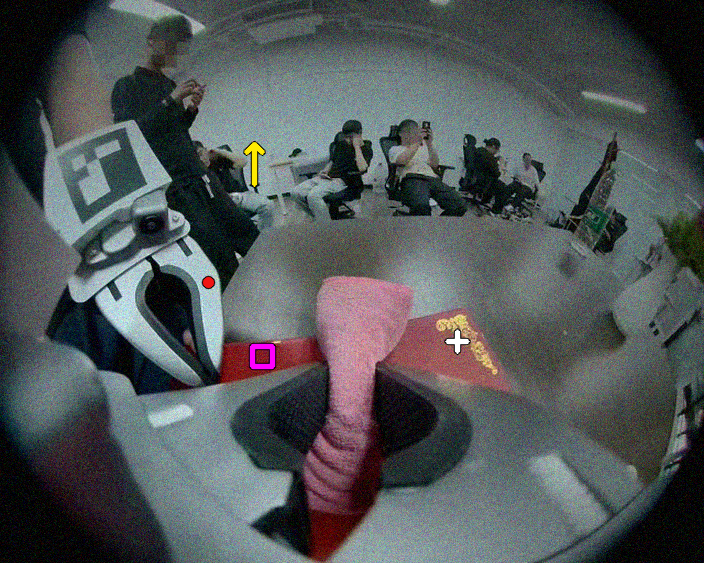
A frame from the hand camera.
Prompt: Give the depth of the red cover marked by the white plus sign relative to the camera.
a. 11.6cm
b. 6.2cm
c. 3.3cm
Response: a

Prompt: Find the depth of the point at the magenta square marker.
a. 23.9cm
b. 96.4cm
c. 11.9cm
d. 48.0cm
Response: c

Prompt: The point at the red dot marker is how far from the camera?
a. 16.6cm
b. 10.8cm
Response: b

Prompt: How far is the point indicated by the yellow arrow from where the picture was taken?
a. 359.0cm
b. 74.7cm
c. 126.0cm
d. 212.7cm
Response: d

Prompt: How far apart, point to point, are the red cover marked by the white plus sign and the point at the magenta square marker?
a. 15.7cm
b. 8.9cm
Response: a

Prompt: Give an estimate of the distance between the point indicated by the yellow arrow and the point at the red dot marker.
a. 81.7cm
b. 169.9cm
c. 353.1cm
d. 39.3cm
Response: c

